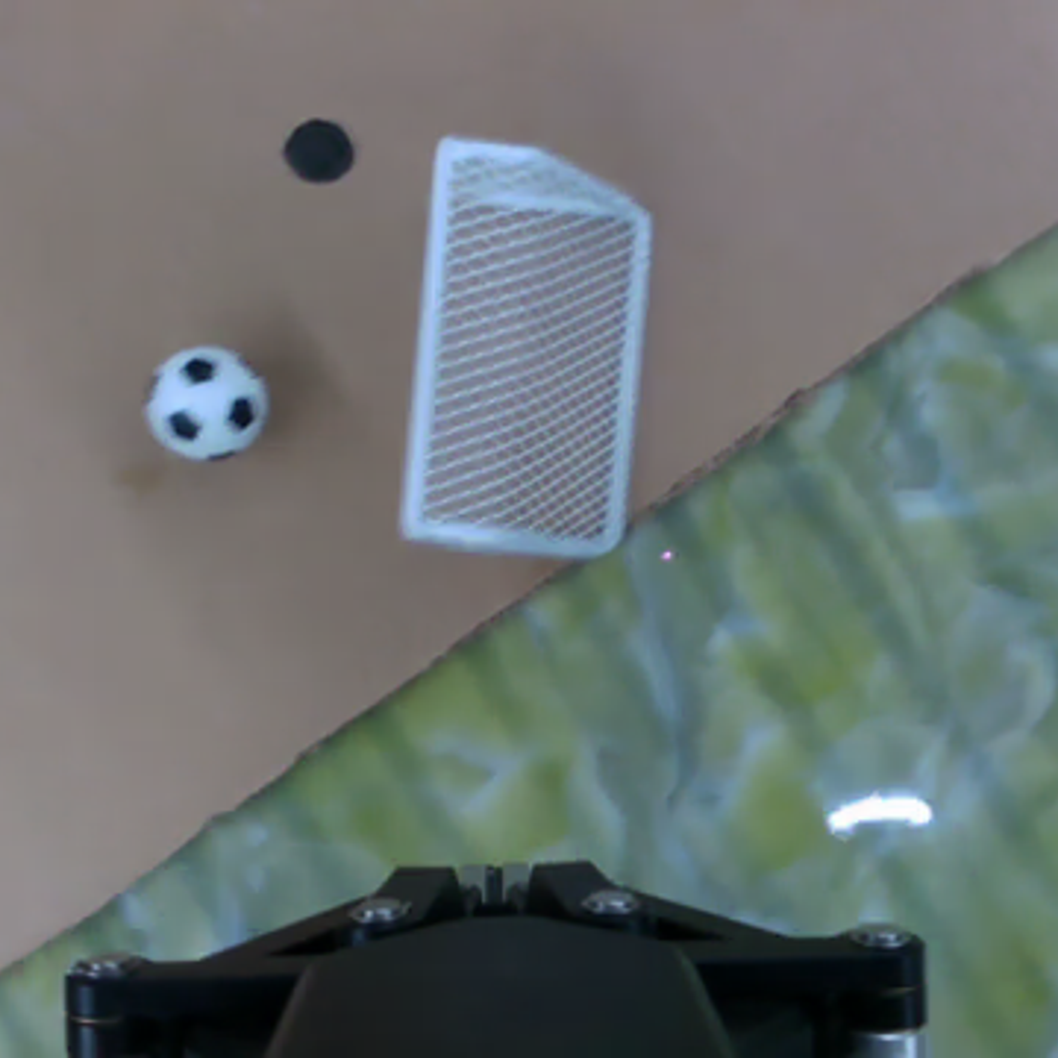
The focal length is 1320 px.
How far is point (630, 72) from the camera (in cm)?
42.8
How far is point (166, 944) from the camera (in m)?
0.446
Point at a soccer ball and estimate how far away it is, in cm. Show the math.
Location: (210, 409)
Opposite edges: (148, 404), (265, 404)
Size in pixels = 265 − 148 = 117 px
Actual size ≈ 3.5 cm
Distance from the camera = focal length × actual size / size in pixels = 1320 × 3.5 / 117 = 39.5 cm
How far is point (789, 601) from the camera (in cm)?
43.3
